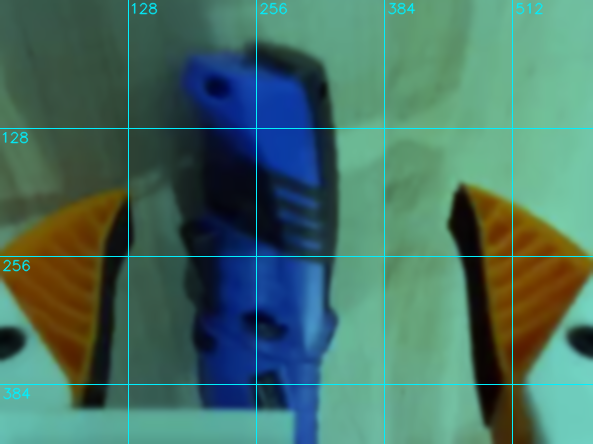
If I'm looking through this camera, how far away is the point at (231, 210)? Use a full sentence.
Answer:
The range from the camera to the point at (231, 210) is 19.2 cm.
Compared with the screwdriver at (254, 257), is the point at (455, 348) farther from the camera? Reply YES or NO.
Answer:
YES
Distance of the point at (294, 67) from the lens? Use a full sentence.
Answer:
In this image, the depth of the point at (294, 67) is roughly 18.3 cm.
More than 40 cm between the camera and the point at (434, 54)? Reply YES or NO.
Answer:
NO
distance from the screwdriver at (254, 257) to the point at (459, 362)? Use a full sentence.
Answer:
The estimated distance from the point at (459, 362) to the screwdriver at (254, 257) is 17.7 cm.
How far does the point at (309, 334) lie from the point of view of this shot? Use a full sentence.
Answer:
The z-distance from the camera to the point at (309, 334) is 21.5 cm.
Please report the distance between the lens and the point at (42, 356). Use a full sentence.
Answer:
The distance from the camera to the point at (42, 356) comes out to 13.7 cm.
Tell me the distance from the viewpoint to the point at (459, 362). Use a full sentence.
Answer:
The distance between the lens and the point at (459, 362) is 33.0 cm.
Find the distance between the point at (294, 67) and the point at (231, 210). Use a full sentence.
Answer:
The distance from the point at (294, 67) to the point at (231, 210) is 4.8 cm.
